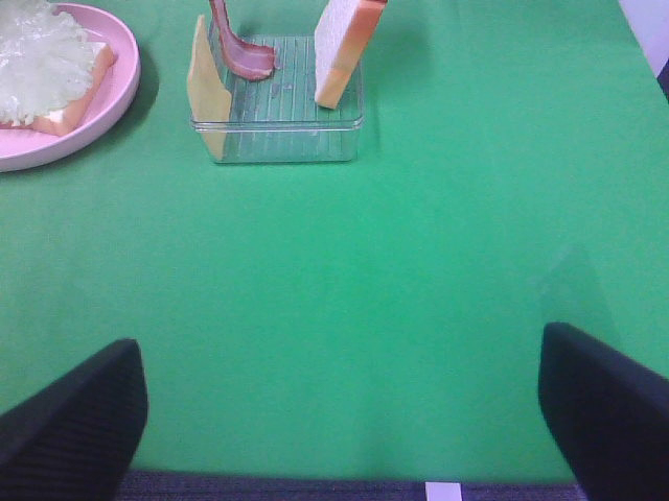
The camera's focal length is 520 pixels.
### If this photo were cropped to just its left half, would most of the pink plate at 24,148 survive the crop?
Yes

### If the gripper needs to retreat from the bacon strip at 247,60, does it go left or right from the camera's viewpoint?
Right

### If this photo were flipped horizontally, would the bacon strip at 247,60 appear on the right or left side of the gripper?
Right

